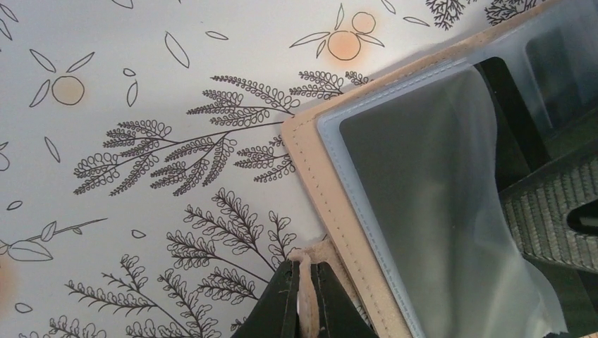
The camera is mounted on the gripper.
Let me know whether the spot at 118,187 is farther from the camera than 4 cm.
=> yes
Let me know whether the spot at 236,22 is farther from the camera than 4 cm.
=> yes
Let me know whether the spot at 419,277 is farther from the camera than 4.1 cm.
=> yes
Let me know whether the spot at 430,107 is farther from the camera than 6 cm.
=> yes
